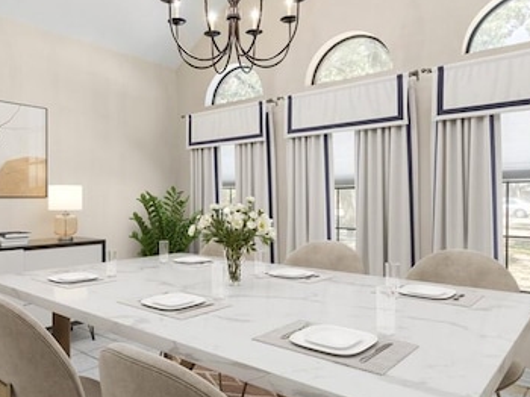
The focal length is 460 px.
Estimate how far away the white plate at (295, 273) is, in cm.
223.3
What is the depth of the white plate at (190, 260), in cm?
273.8
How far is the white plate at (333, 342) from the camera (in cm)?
120.6
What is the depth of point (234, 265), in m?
2.002
